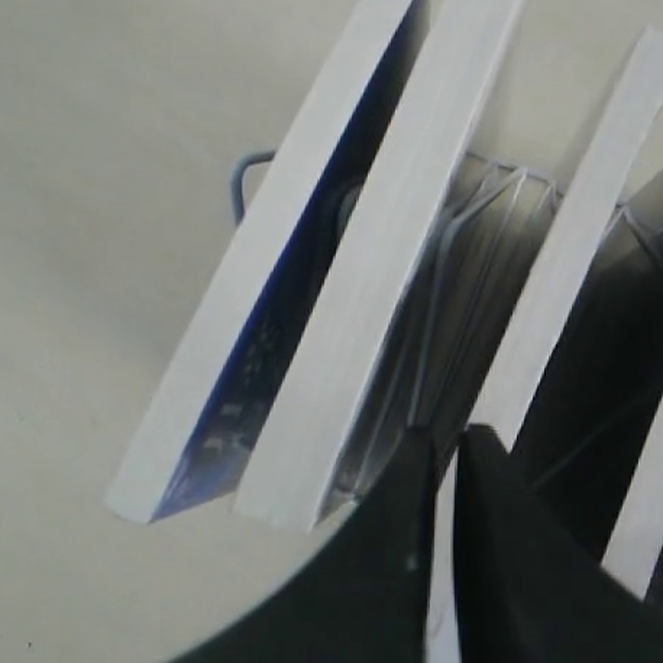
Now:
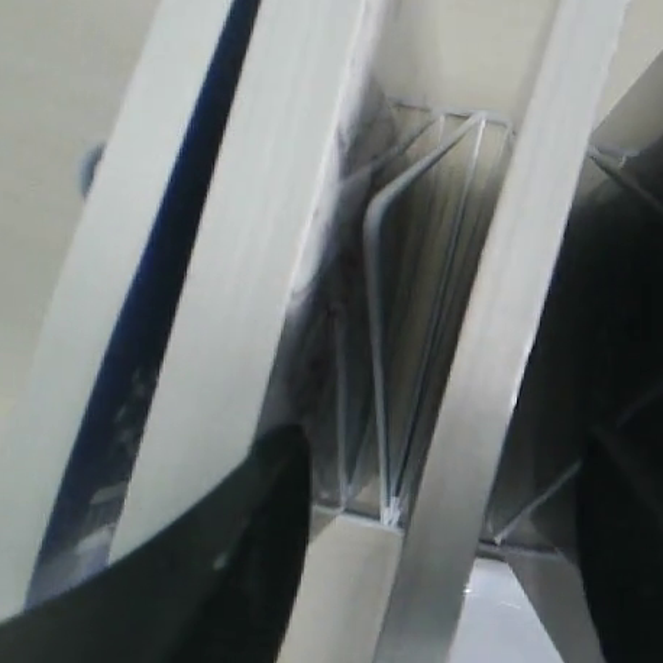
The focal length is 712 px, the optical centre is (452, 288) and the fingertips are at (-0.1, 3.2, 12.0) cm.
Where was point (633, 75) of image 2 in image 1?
out of view
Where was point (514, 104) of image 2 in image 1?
[556, 166]
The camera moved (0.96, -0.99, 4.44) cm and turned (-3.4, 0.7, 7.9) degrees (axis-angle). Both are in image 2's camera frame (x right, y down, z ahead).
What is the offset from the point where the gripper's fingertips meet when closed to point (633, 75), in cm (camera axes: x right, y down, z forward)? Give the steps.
In image 1: out of view, so can't triangulate
Depth: about 33.4 cm
Right of the camera = (x - centre x) * depth / focal length = (633 - 452) * 33.4 / 712 = 8.5 cm
Down from the camera = (y - centre y) * depth / focal length = (75 - 288) * 33.4 / 712 = -10.0 cm
From the fingertips = (right, down, depth) - fingertips = (8.5, -10.0, 33.4) - (-0.1, 3.2, 12.0) = (8.6, -13.2, 21.4) cm
Would closing now pinch that exact spot? no
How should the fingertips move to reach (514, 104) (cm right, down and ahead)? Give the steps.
In image 1: (556, 166)
Lens distortion: small, but the parallax is too slight for a reliable depth
Depth: about 33.5 cm
Right of the camera = (x - centre x) * depth / focal length = (514 - 452) * 33.5 / 712 = 2.9 cm
Down from the camera = (y - centre y) * depth / focal length = (104 - 288) * 33.5 / 712 = -8.7 cm
From the fingertips = (right, down, depth) - fingertips = (2.9, -8.7, 33.5) - (-0.1, 3.2, 12.0) = (3.0, -11.9, 21.5) cm
Would closing now pinch that exact spot? no
